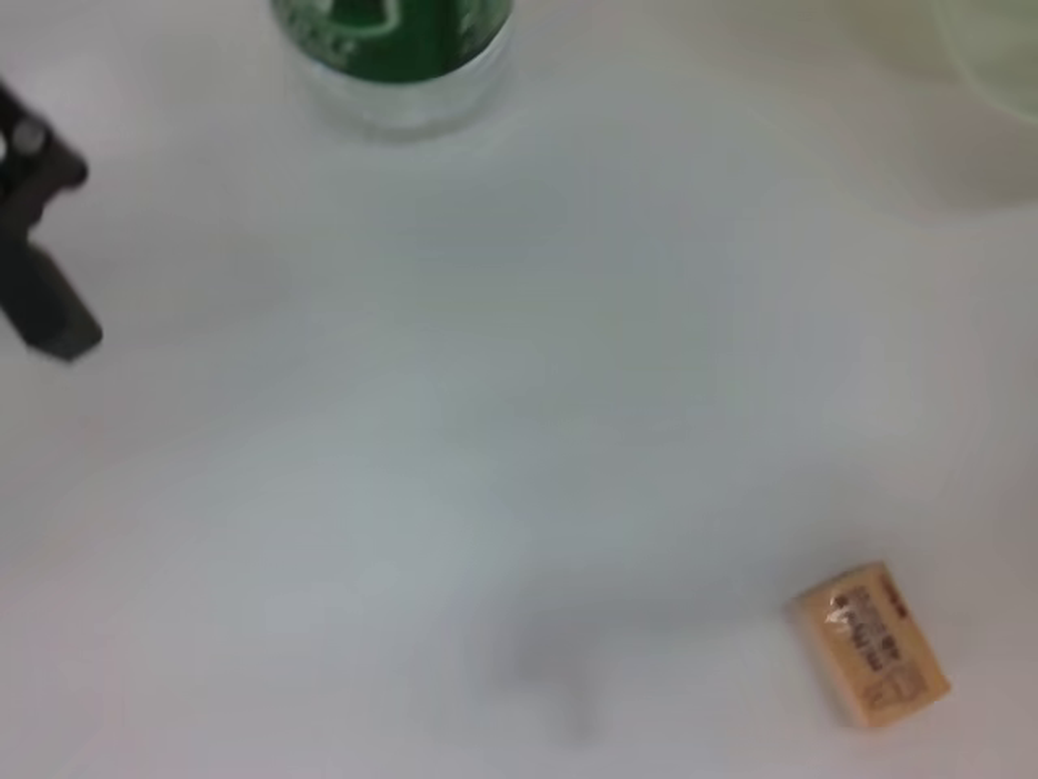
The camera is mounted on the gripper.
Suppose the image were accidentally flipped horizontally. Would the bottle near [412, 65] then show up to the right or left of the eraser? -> right
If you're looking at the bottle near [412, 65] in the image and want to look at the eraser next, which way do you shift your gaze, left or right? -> right
